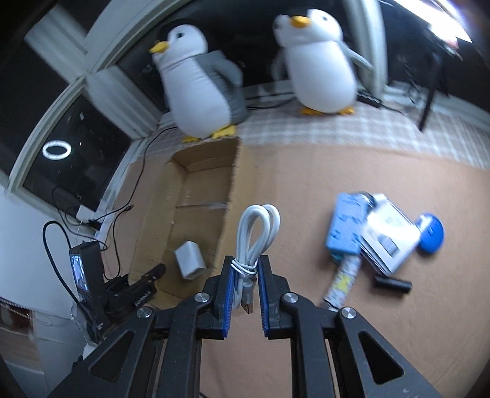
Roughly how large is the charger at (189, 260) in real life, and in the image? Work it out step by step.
Actual size ≈ 5.5 cm
Edge pixels: (183, 242), (196, 277)
Size in pixels = √((196 - 183)² + (277 - 242)²) = 37 px
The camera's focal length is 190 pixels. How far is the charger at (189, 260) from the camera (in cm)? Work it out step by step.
Depth = focal length × actual size / size in pixels = 190 × 5.5 / 37 = 28.2 cm
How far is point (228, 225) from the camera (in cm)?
21.6
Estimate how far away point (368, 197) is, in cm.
20.6
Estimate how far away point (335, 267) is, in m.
0.205
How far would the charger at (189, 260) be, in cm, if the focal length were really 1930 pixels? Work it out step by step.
Depth = focal length × actual size / size in pixels = 1930 × 5.5 / 37 = 286.9 cm
